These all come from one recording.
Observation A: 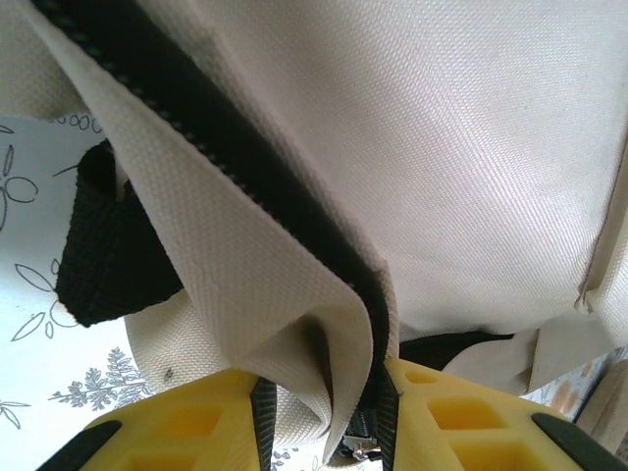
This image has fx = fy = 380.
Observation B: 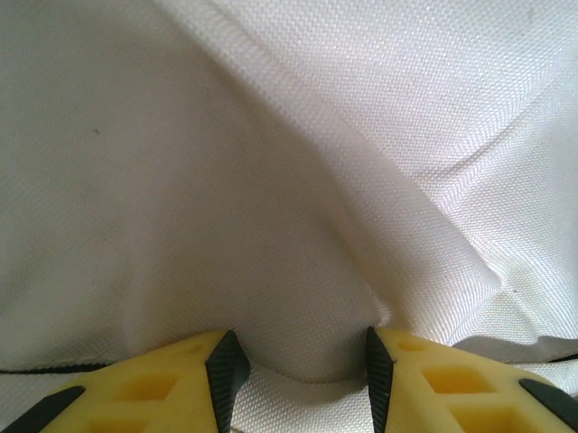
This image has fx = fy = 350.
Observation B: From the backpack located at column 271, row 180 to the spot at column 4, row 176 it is 58 millimetres.
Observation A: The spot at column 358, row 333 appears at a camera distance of 79 millimetres.
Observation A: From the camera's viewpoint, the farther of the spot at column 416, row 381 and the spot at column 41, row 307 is the spot at column 41, row 307.
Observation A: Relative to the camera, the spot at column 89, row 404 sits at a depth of 120 millimetres.
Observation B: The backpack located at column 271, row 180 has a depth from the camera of 90 millimetres.
